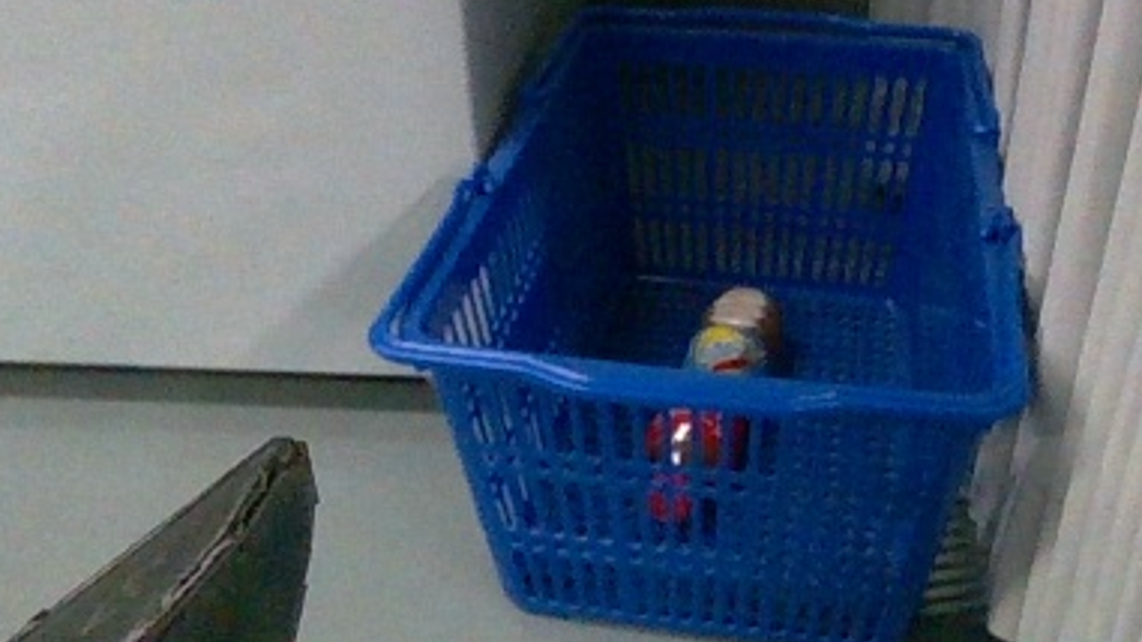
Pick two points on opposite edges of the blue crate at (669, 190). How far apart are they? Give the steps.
Actual size ≈ 33.7 cm
Edges: (402, 285), (1027, 357)
Size in the image = √((1027 - 402)² + (357 - 285)²) = 629 px
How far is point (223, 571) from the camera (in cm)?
8.4
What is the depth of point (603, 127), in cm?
93.0
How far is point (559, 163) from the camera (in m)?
0.85
